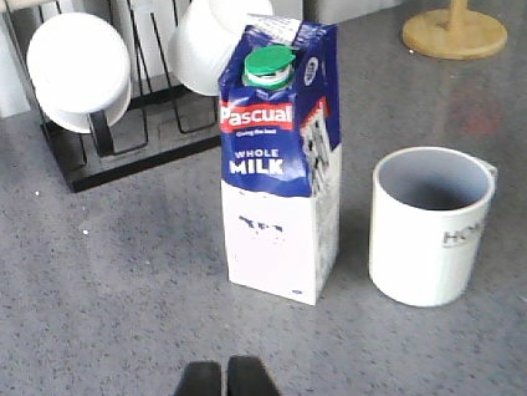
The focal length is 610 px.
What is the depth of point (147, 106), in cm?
71.0
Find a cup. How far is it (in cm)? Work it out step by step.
Location: (433, 192)
Edge pixels: (400, 300), (443, 148)
Apparent size = sqrt((443 - 400)^2 + (300 - 148)^2) = 158 px
Physical size: about 11.9 cm
Depth = focal length * physical size / apparent size = 610 * 11.9 / 158 = 45.9 cm
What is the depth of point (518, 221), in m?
0.518
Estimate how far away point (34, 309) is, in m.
0.492
